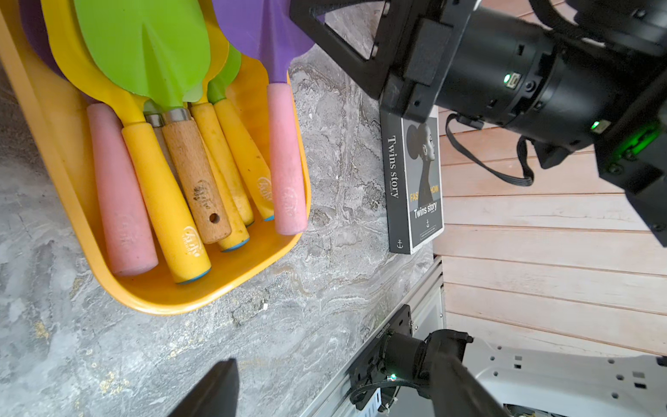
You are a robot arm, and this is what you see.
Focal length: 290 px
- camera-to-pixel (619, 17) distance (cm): 13.2
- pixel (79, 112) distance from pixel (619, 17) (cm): 29.8
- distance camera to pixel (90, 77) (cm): 15.6
